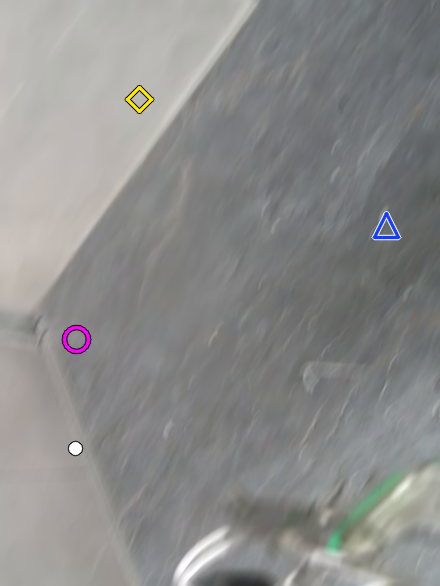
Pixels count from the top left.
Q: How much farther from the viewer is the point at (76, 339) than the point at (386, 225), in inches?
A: About 11.1 inches.
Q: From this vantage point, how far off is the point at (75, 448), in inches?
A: About 31.0 inches.
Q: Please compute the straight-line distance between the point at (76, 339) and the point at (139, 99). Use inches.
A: About 12.7 inches.
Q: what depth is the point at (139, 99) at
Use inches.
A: About 27.9 inches.
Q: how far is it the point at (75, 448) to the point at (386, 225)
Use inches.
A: About 22.6 inches.
